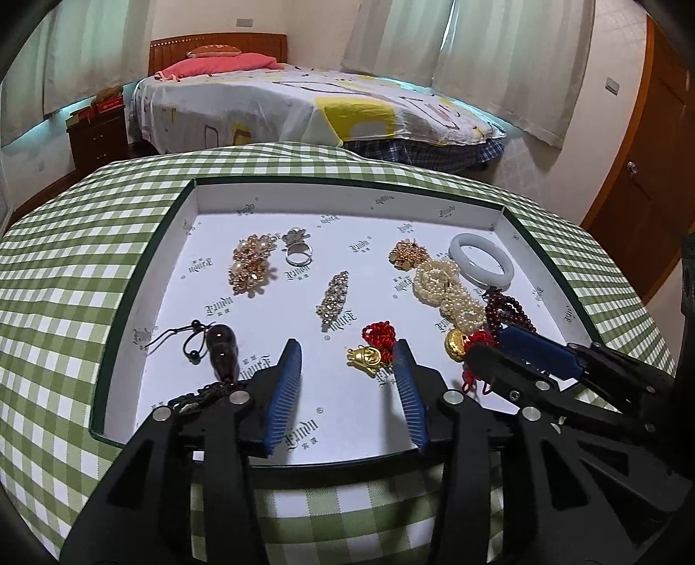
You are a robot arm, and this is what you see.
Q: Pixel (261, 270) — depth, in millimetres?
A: Maybe 175 millimetres.
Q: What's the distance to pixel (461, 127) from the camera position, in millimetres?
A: The depth is 920 millimetres.
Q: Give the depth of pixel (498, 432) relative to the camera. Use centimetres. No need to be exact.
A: The depth is 6 centimetres.
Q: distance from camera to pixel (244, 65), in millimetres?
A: 1341 millimetres, roughly.
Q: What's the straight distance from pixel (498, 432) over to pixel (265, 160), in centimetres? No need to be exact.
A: I get 35 centimetres.
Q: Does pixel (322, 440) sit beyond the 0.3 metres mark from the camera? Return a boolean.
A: False
